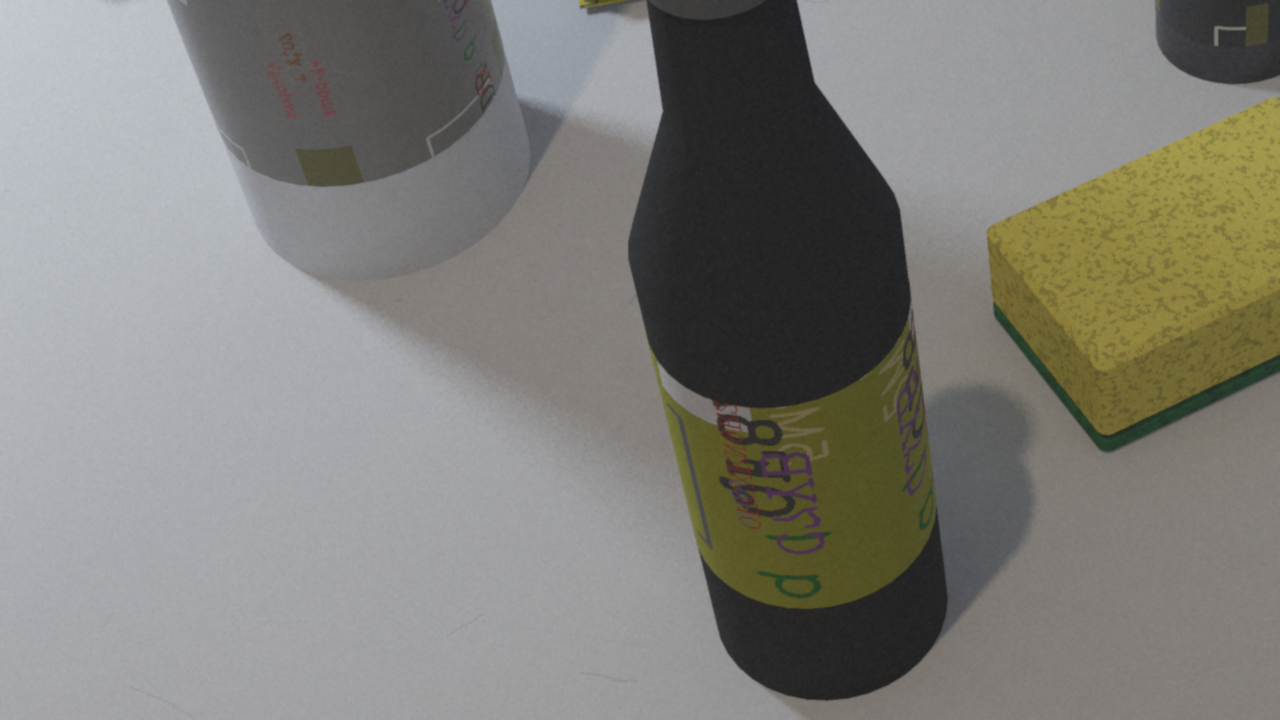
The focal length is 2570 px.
Question: Please estimate how far pixel <870, 454> lies from the sponge near <1151, 279>.
Answer: Approx. 5.1 in.

Question: How far away from the viewer does the sponge near <1151, 279> sit?
Answer: Approx. 26.2 in.

Question: Which one is deeper in the image, pixel <870, 454> or pixel <1176, 202>?
Answer: Pixel <1176, 202>.

